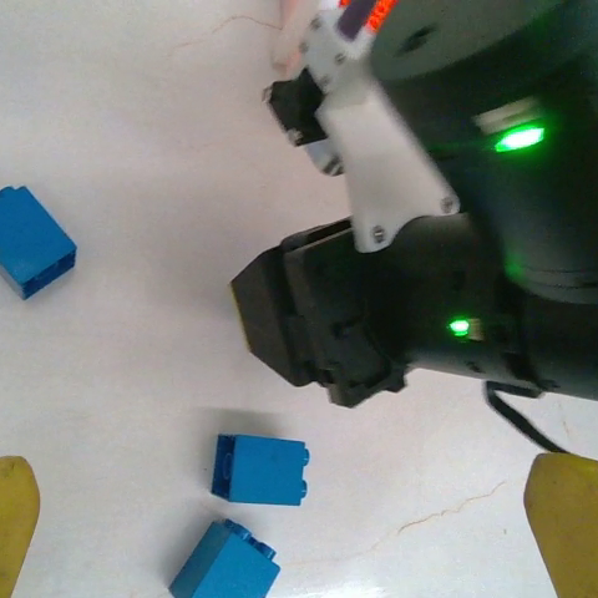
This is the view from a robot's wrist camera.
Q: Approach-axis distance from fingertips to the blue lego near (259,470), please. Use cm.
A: About 11.1cm.
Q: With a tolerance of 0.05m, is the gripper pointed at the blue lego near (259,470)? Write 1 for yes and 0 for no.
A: 0
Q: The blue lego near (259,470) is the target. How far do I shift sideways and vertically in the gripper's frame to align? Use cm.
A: 0.8cm to the left; 10.9cm down.
